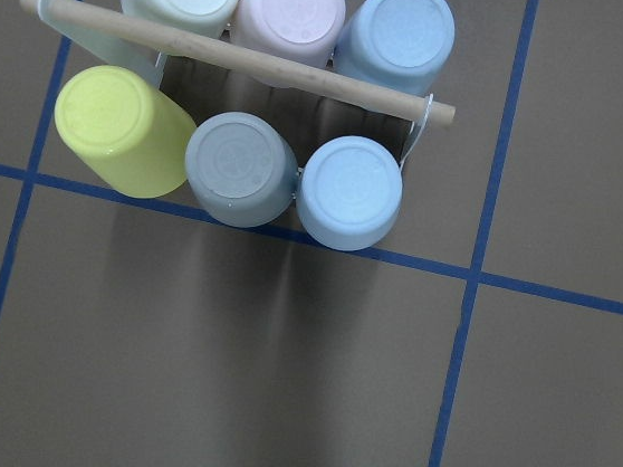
To fit around the yellow plastic cup near (123, 126), the fingers should spread 6.2 cm.
At full length, the yellow plastic cup near (123, 126) measures close to 9.8 cm.
